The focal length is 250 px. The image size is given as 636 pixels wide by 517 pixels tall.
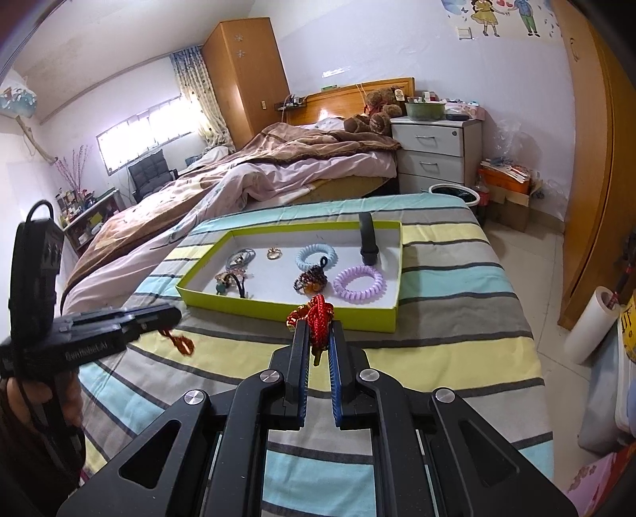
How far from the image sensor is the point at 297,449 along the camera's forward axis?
0.143 metres

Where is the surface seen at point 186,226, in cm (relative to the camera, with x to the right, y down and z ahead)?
(-41.2, -13.0, 69.2)

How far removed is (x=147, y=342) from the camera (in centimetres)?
26.4

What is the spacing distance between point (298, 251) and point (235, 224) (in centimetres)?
21.4

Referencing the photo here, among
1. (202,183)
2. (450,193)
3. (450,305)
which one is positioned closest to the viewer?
(450,305)

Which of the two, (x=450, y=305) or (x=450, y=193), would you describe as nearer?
(x=450, y=305)

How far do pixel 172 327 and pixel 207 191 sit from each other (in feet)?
3.233

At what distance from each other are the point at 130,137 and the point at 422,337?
321.9 cm

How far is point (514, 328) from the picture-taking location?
169mm

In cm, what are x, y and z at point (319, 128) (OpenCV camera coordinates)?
(2.5, -106.8, 167.8)

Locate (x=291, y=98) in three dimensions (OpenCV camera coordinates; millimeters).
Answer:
(-242, -1655, 1992)

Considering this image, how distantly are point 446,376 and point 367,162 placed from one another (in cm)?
106.7

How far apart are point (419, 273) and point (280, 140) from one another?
1.870 m

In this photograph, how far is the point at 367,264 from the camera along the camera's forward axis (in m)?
0.290

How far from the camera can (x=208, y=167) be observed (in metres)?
1.879

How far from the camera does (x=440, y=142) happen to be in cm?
93.5

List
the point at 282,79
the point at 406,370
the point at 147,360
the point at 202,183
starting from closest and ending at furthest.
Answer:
1. the point at 406,370
2. the point at 147,360
3. the point at 202,183
4. the point at 282,79

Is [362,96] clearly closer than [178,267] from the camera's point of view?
No

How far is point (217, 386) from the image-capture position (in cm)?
20.1

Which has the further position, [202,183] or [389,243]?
[202,183]

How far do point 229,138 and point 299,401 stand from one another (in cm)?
306.6

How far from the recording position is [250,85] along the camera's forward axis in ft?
6.121

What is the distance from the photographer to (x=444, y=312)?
8.28 inches
